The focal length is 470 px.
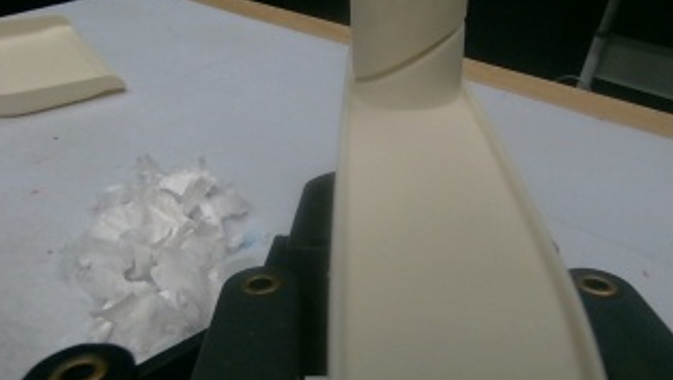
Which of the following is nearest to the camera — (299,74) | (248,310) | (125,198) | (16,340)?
(248,310)

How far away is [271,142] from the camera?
13.04 inches

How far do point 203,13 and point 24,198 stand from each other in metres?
0.346

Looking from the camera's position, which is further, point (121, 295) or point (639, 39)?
point (639, 39)

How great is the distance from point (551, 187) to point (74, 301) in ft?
0.891

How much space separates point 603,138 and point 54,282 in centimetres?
36.3

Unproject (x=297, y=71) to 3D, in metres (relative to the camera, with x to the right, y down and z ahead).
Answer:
(-0.034, -0.107, 0.428)

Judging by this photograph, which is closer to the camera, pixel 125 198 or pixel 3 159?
pixel 125 198

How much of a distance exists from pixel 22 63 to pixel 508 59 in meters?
1.615

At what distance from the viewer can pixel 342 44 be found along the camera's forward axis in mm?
485

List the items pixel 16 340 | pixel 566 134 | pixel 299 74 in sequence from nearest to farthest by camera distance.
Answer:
pixel 16 340, pixel 566 134, pixel 299 74

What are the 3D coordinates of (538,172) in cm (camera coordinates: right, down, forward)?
(13.5, -1.2, 30.3)

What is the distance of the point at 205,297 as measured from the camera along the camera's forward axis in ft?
0.718

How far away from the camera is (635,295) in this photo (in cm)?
6.8

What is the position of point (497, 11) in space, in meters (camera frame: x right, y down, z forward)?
(0.581, -0.642, 1.652)

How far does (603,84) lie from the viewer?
1.494 meters

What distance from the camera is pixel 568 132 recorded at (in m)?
0.346

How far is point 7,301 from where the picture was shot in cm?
22.0

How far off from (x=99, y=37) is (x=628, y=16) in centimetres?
146.2

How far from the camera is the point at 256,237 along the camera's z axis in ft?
0.832

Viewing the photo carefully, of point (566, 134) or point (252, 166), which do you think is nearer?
point (252, 166)

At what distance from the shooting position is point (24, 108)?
0.359 meters

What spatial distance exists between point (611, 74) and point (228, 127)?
1515mm
